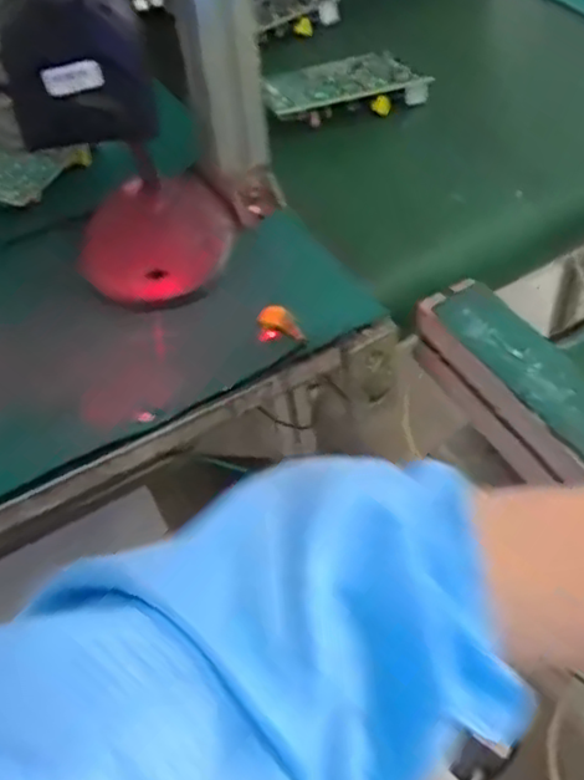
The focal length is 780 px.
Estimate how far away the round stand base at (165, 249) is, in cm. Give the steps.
Endpoints: (82, 241), (234, 241)
Actual size ≈ 11.1 cm
Size in pixels = 234 − 82 = 152 px
Depth = focal length × actual size / size in pixels = 780 × 11.1 / 152 = 57.0 cm
